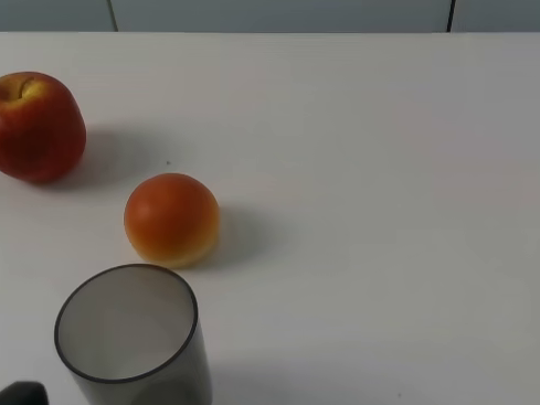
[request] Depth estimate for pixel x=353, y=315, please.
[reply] 435 mm.
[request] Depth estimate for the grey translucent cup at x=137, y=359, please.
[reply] 397 mm.
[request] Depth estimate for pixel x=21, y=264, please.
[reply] 471 mm.
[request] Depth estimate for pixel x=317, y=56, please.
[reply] 621 mm.
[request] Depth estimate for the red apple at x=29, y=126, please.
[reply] 479 mm.
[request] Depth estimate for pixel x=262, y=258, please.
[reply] 468 mm.
